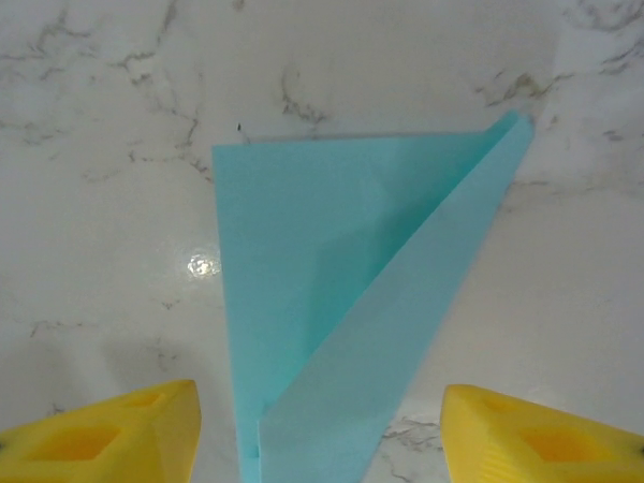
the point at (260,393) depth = 143 millimetres
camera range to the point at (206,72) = 129 millimetres
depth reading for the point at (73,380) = 159 millimetres
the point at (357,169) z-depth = 125 millimetres
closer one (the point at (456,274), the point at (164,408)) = The point at (164,408)
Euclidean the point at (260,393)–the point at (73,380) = 76 millimetres
